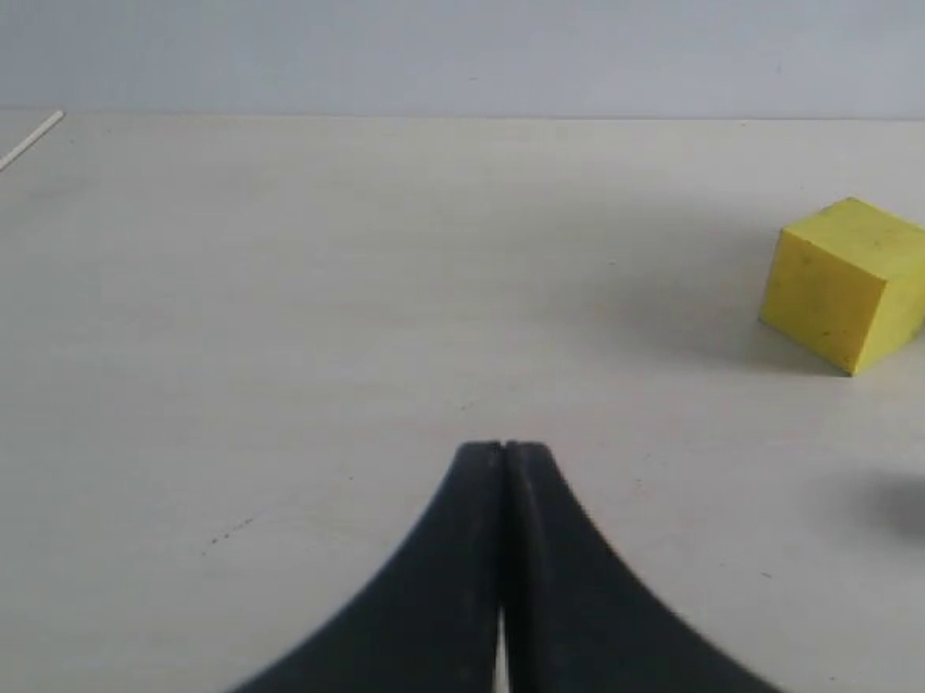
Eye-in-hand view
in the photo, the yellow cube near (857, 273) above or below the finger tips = Above.
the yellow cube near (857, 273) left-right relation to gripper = Right.
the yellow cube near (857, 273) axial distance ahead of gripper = 0.252m.
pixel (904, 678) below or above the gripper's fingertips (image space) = Below.
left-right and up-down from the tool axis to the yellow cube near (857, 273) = Right: 0.168m / down: 0.051m.
